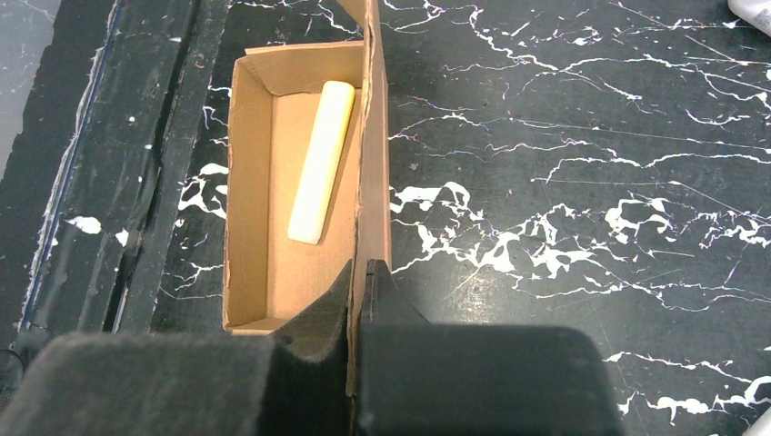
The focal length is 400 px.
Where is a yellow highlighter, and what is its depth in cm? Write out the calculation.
Pixel: (338, 93)
Opposite edges: (301, 242), (342, 81)
Size in the image = sqrt((342 - 301)^2 + (242 - 81)^2) = 166 px
Physical size ≈ 11.6 cm
Depth = focal length * physical size / size in the image = 400 * 11.6 / 166 = 28.0 cm
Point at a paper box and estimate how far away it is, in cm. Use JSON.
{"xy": [282, 272], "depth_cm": 28.0}
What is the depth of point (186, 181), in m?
0.30
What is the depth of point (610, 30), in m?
0.29
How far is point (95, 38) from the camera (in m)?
0.33
